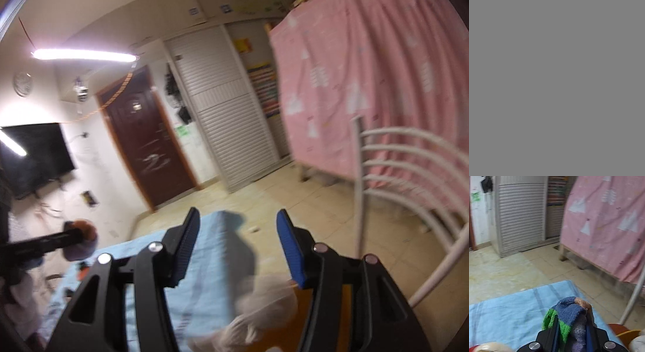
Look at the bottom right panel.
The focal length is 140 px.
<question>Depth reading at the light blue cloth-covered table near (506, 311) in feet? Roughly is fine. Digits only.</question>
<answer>1</answer>
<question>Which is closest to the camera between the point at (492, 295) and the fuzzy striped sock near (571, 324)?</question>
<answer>fuzzy striped sock near (571, 324)</answer>
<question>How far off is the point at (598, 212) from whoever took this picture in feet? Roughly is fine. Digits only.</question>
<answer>4</answer>
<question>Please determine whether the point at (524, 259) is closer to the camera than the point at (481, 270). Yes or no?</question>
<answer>No</answer>
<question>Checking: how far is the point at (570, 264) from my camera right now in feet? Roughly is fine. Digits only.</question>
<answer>6</answer>
